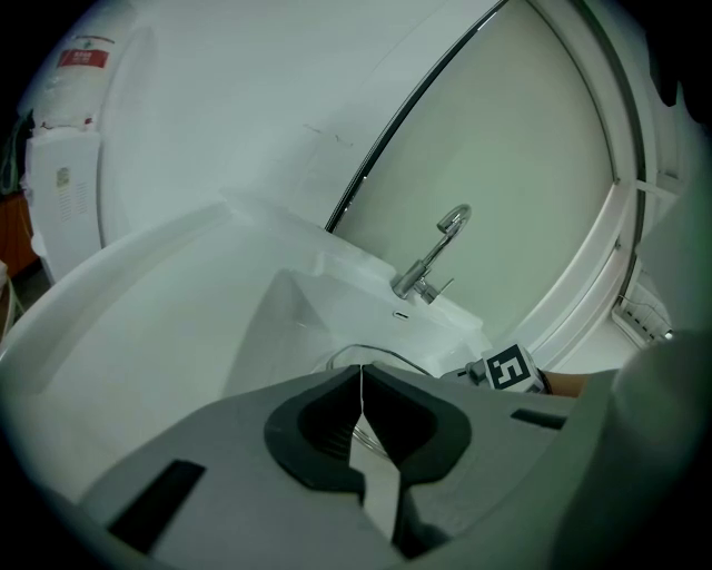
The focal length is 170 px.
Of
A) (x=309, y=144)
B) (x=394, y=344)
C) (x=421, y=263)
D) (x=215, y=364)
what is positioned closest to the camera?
(x=215, y=364)

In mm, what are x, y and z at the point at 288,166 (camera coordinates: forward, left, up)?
(305, 149, 257)

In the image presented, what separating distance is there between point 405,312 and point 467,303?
0.572m

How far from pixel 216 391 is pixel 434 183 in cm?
67.7

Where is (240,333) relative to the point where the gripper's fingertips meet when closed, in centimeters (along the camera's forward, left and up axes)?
(4.6, 13.3, 0.1)

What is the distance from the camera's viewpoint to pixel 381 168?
1.461 ft

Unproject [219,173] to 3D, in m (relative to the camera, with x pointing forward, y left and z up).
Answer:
(0.282, 0.320, 0.260)

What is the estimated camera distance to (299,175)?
31.9cm

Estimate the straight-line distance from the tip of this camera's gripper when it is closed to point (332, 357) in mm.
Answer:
264

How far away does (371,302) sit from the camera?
38.4 cm

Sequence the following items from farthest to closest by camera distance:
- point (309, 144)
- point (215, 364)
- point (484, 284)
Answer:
point (484, 284)
point (309, 144)
point (215, 364)

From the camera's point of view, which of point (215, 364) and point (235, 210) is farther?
point (235, 210)

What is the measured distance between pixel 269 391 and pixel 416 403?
0.067 metres

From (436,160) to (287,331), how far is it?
2.111ft

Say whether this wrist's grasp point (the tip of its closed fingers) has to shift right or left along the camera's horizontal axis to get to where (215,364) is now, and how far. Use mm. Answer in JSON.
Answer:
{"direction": "left", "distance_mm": 137}

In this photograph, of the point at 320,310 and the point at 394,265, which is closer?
the point at 320,310

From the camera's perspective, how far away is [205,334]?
0.131 meters

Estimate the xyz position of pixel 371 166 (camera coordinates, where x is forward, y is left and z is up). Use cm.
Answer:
(43.8, -4.0, 35.2)

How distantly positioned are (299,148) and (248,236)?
0.215m

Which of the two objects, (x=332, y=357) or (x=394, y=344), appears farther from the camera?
(x=394, y=344)

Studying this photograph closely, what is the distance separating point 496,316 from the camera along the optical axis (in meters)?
0.891

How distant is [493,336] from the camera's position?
1010 mm

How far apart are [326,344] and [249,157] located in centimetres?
45.4

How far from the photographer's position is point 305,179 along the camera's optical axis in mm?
326

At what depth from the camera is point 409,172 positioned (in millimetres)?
454

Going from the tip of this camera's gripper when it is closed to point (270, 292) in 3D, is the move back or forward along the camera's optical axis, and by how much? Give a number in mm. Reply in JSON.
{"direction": "forward", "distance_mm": 127}

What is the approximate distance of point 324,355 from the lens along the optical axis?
1.106 ft
